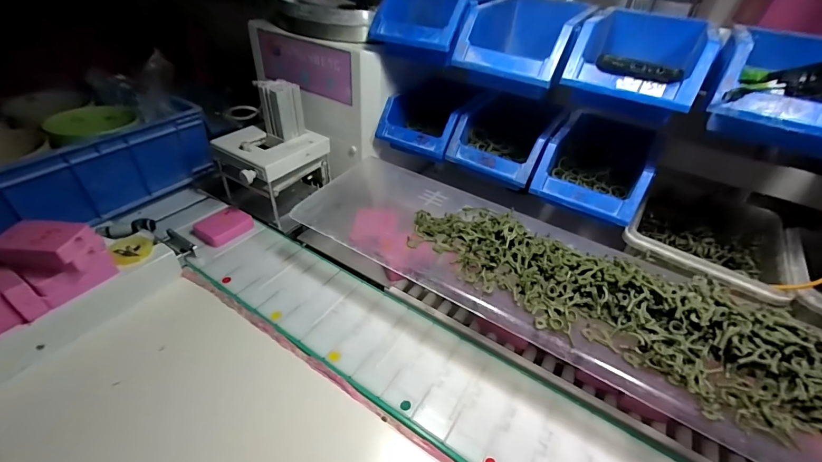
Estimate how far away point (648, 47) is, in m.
0.37
